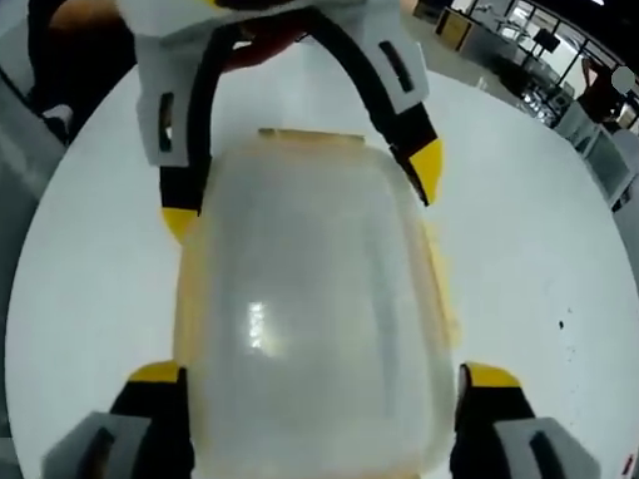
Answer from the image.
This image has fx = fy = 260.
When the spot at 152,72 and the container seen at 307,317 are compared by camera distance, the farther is the container seen at 307,317.
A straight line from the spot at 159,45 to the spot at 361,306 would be 16.5 centimetres long.
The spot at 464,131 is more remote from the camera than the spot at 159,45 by 25.4 centimetres.
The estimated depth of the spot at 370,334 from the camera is 14.2 centimetres.
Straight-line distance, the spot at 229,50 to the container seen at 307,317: 14.1 centimetres.
